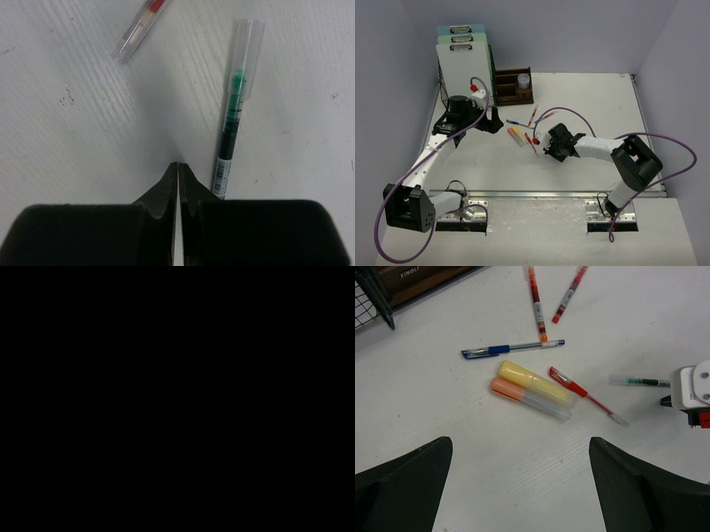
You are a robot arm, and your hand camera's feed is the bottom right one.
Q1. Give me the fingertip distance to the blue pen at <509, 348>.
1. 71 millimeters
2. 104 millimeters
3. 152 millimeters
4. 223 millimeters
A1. 4.

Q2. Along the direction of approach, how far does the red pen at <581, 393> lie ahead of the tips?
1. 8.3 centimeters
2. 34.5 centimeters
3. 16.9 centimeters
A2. 3.

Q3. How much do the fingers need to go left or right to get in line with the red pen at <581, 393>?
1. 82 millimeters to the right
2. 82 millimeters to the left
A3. 1.

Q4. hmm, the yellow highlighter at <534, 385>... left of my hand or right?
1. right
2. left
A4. 1.

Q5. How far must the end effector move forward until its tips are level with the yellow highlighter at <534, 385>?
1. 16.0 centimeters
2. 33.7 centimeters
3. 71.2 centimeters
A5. 1.

